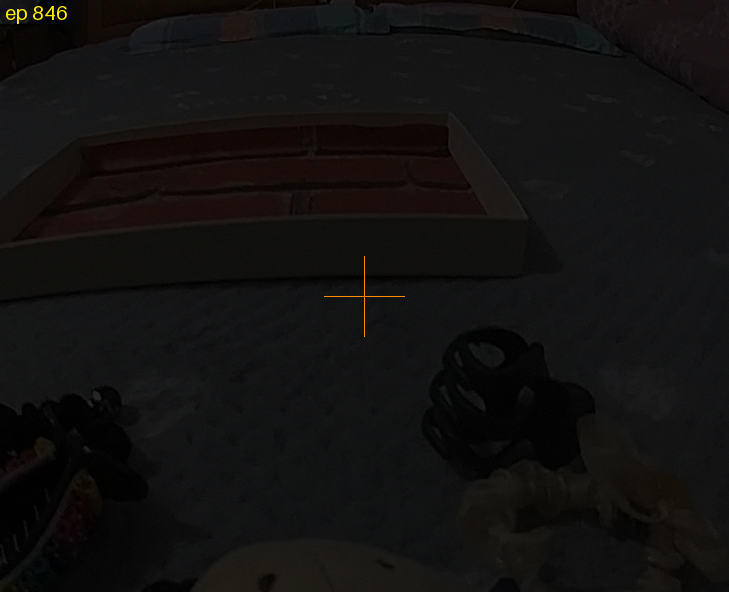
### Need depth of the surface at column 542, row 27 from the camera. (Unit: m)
Approximately 1.433 m.

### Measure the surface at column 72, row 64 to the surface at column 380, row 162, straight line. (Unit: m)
Approximately 1.277 m.

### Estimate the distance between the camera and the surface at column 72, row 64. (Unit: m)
Approximately 1.362 m.

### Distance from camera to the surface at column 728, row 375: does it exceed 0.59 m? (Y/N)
N.

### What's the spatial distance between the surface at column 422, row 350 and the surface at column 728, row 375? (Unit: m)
Approximately 0.144 m.

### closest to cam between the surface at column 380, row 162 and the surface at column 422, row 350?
The surface at column 422, row 350.

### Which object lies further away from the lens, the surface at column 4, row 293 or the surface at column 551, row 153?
The surface at column 551, row 153.

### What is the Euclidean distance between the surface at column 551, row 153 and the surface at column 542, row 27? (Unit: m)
Approximately 1.134 m.

